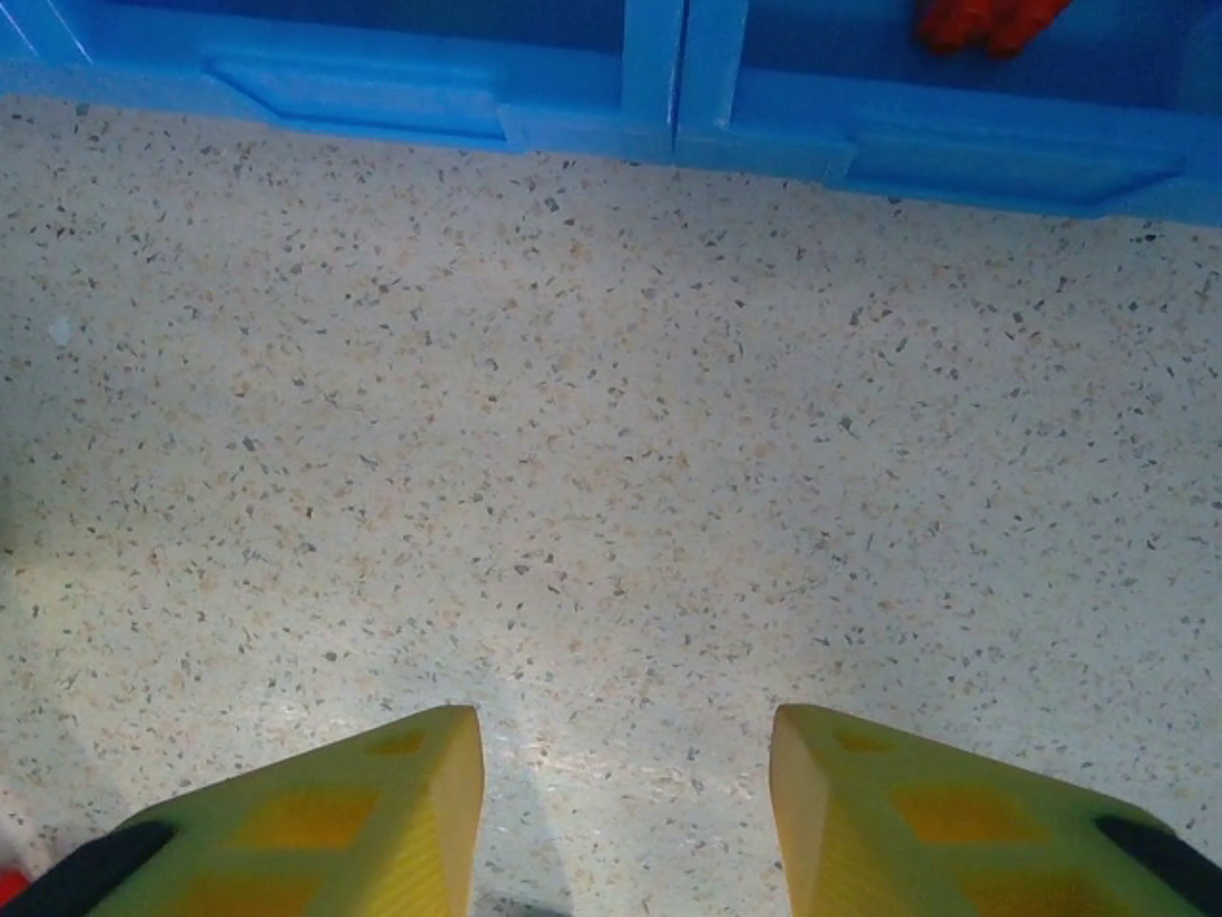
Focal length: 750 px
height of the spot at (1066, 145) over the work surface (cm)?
Approx. 5.7 cm
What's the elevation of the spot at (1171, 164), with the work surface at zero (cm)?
Approx. 5.5 cm
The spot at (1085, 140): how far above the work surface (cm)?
Approx. 5.7 cm
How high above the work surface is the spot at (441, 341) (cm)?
Approx. 0.0 cm
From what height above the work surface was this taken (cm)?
Approx. 23.2 cm
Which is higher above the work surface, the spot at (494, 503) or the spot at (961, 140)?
The spot at (961, 140)
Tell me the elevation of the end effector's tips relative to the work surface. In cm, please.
Approx. 14.3 cm
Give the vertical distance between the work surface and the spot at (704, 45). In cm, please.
Approx. 7.3 cm
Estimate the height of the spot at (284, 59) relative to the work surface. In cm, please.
Approx. 5.5 cm
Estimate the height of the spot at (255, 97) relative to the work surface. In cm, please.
Approx. 4.1 cm
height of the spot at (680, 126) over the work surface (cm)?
Approx. 5.5 cm
